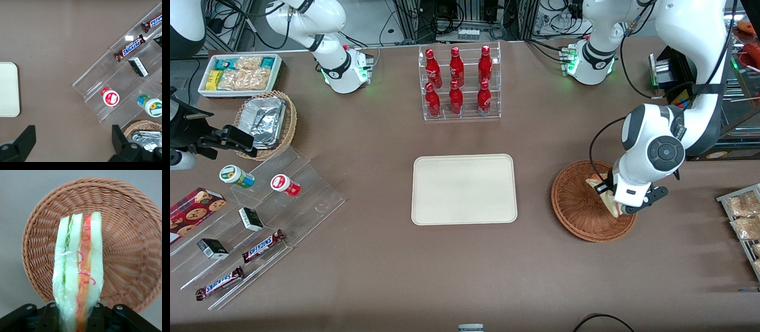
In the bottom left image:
| the round reddish-brown wicker basket at <131, 254> distance from viewpoint (centimeters) | 27.6 |
| depth at the spot at pixel <148, 295> (centimeters) | 24.7 |
| range to the spot at pixel <155, 293> (centimeters) | 23.9 |
| viewer distance to the spot at pixel <80, 272> (centimeters) | 11.7 |
| measured depth of the spot at pixel <88, 211> (centimeters) | 27.7 |
| the spot at pixel <5, 188> camera depth (centimeters) | 31.3 |
